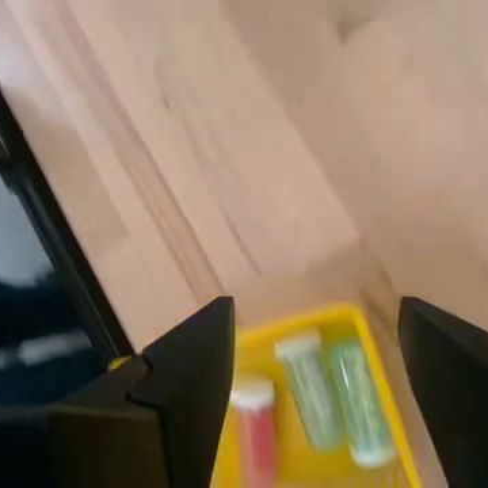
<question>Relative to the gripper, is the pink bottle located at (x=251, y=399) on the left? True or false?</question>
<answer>true</answer>
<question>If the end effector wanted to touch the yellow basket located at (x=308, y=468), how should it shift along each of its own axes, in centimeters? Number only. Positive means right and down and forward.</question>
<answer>[0.5, 16.8, 10.7]</answer>
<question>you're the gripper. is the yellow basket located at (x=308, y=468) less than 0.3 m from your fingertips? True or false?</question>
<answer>true</answer>
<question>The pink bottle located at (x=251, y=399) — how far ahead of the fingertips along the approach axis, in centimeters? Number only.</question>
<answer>12.1</answer>
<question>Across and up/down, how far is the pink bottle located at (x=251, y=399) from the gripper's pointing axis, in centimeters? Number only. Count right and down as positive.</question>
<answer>[-2.9, 12.7]</answer>
